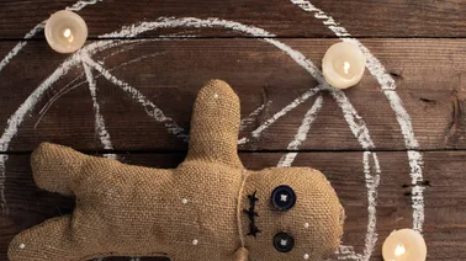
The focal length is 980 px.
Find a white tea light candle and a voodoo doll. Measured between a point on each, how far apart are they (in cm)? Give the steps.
White tea light candle: pixel (343, 65), depth ≈ 82.2 cm
Voodoo doll: pixel (183, 213), depth ≈ 75.4 cm
Difference in the image plane ≈ 17.9 cm
Depth difference = 82.2 - 75.4 = 6.8 cm
Distance = sqrt(difference in the image plane^2 + depth difference^2) = sqrt(17.9^2 + 6.8^2) = 19.1 cm
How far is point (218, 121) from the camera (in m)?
0.786
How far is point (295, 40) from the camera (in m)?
0.844
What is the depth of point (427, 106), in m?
0.843
